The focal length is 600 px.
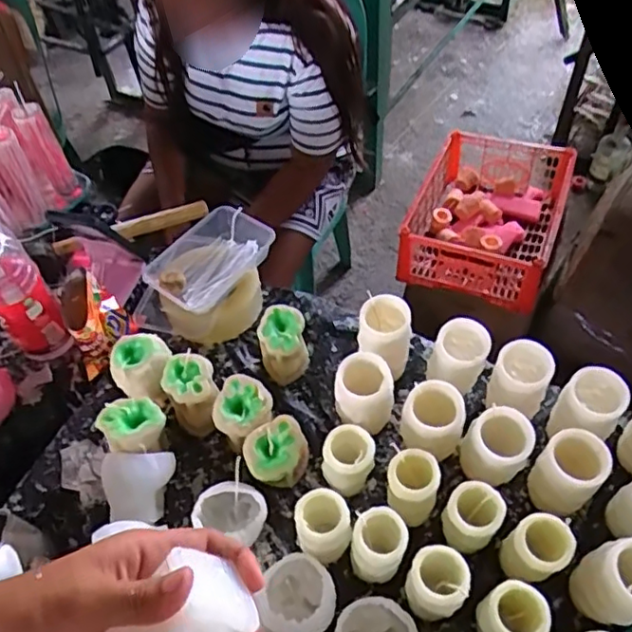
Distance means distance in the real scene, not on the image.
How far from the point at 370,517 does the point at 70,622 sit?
12.48 inches

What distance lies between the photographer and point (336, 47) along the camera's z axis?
0.998 meters

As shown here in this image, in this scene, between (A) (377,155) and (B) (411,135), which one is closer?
(A) (377,155)

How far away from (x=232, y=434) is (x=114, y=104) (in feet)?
6.456

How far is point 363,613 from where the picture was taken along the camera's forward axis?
0.564 metres

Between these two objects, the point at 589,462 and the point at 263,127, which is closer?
the point at 589,462

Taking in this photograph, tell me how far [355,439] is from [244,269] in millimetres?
305

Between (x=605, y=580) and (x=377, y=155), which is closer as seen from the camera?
(x=605, y=580)

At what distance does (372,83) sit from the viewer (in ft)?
5.616

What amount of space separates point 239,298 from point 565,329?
902 millimetres

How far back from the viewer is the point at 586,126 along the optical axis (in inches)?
80.09

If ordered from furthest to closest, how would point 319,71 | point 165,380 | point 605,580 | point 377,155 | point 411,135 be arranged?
point 411,135 → point 377,155 → point 319,71 → point 165,380 → point 605,580

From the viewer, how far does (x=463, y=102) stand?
2.185 metres

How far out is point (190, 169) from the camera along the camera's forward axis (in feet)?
4.075

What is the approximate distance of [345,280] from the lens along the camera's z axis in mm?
1753

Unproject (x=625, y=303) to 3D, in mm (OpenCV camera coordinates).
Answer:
(663, -27, 1277)

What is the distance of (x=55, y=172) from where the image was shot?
0.964 m

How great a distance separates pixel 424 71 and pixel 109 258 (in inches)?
67.37

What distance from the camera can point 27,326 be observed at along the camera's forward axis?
2.440 feet

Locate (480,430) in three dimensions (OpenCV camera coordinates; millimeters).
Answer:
(169, 117, 612)

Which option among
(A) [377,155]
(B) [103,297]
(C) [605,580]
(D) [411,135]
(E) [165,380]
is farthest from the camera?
(D) [411,135]

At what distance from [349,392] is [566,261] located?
1026 millimetres

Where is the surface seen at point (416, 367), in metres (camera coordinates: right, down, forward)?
(0.130, 0.067, 0.778)
